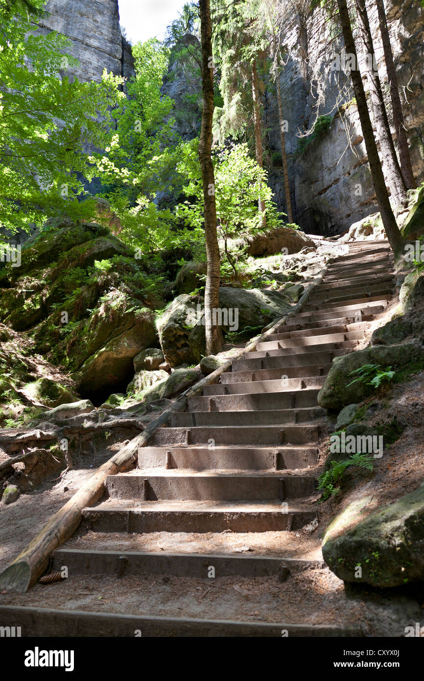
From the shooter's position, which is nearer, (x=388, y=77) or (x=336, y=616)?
(x=336, y=616)

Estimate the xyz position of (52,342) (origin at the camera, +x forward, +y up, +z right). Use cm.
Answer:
(1203, -5, -478)

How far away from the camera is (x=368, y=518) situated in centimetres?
252

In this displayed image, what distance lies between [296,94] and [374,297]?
24.9 m

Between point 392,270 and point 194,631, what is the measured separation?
29.5 ft

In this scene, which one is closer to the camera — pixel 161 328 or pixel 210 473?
pixel 210 473

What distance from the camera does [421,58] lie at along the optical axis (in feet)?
55.2

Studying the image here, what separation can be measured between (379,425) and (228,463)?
67.3 inches

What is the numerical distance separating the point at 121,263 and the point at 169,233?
6.42 ft

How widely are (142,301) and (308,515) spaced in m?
9.36

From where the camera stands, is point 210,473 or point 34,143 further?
point 34,143

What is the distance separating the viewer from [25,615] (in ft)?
9.00

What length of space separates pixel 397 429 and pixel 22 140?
35.7ft

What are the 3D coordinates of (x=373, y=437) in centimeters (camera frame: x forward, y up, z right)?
(344, -83, 138)

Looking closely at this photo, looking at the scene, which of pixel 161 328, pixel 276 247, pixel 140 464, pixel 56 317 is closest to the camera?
pixel 140 464

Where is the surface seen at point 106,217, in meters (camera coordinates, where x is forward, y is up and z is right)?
(17.61, 5.41, -4.66)

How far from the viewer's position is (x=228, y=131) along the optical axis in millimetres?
19516

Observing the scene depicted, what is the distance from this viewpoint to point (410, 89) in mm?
16062

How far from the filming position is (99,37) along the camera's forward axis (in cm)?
3177

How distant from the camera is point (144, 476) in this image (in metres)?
4.35

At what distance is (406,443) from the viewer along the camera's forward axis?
3.25 meters

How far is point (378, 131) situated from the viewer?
11.6 meters

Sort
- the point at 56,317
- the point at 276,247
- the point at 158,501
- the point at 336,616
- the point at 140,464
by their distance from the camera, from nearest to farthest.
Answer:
the point at 336,616, the point at 158,501, the point at 140,464, the point at 56,317, the point at 276,247
